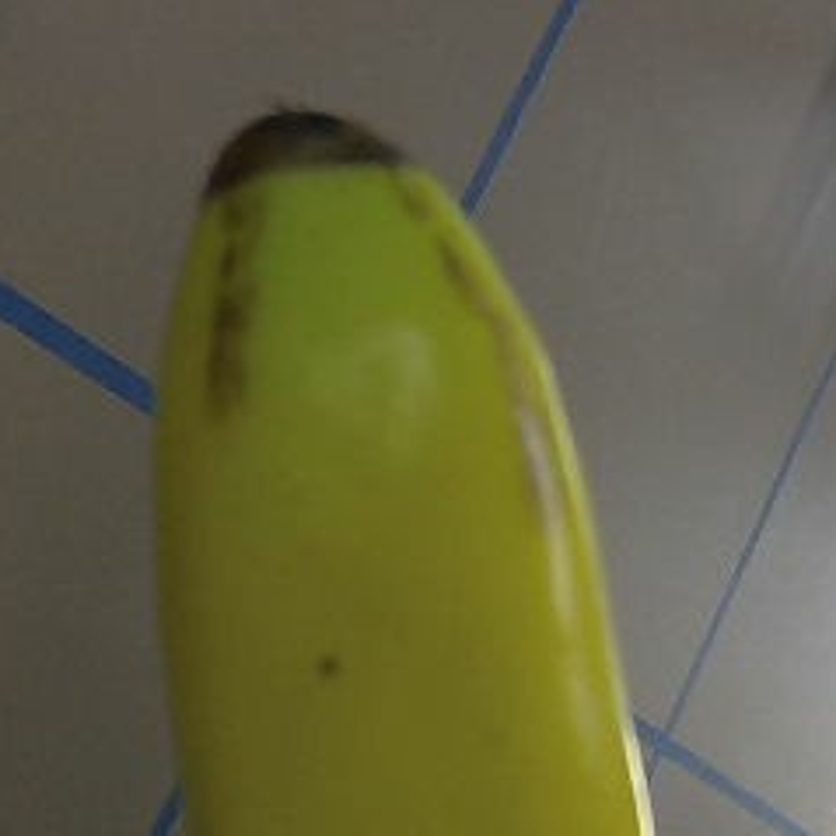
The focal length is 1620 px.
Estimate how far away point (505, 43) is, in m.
0.65
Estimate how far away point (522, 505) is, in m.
0.11
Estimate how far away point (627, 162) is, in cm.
74.1
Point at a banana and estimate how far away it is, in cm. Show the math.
Position in the image: (407, 757)
Endpoints: (172, 697), (614, 655)
Size in pixels = √((614 − 172)² + (697 − 655)²) = 444 px
Physical size ≈ 3.2 cm
Depth = focal length × physical size ÷ size in pixels = 1620 × 3.2 ÷ 444 = 11.7 cm
